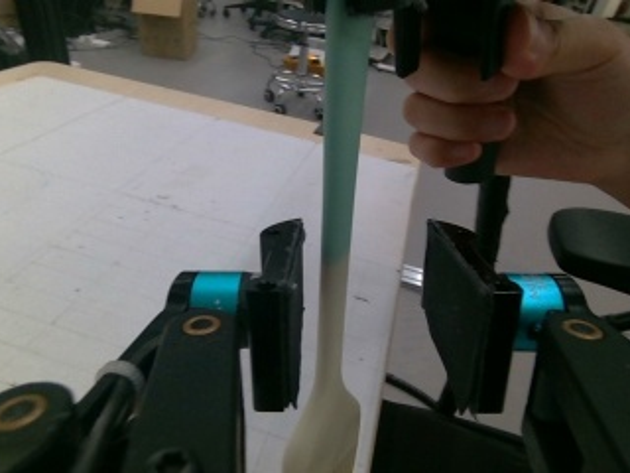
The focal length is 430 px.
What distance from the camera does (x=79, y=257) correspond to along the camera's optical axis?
0.985 ft

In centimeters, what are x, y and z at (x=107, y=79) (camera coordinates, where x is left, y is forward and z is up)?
(28.1, 58.0, 21.2)

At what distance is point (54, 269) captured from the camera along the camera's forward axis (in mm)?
288

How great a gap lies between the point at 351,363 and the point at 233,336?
200 millimetres

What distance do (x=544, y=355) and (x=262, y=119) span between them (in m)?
0.515

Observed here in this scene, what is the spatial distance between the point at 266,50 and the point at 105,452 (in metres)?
3.378

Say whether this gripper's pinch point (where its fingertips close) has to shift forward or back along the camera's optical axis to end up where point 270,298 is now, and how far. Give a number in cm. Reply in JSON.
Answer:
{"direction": "back", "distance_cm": 3.6}

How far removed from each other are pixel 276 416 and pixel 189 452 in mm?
189

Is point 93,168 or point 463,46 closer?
point 463,46

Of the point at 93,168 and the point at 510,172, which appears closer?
the point at 510,172

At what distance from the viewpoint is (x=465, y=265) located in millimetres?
83

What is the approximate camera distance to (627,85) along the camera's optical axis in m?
0.169

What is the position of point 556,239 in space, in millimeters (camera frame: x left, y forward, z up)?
(-189, 331, -2)

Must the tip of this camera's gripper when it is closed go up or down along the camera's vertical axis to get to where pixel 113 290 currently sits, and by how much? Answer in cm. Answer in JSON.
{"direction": "down", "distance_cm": 2.8}

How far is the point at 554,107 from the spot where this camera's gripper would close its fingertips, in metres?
0.134

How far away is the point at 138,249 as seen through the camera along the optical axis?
314 millimetres

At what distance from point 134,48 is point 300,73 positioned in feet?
4.045

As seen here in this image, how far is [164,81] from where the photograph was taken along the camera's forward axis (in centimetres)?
232.7

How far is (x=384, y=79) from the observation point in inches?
117.31

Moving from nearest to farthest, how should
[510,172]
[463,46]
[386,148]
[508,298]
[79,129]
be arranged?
[508,298] → [463,46] → [510,172] → [79,129] → [386,148]

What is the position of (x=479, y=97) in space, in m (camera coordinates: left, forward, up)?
(-0.065, 0.167, 0.055)

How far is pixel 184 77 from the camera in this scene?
2.428 metres

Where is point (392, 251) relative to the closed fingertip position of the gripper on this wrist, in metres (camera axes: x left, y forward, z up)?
(-0.053, 0.240, -0.005)

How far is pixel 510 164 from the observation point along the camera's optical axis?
0.674 ft

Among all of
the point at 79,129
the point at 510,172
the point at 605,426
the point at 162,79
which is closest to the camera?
the point at 605,426

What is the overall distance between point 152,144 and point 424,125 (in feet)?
1.127

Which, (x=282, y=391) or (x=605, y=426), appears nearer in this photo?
(x=605, y=426)
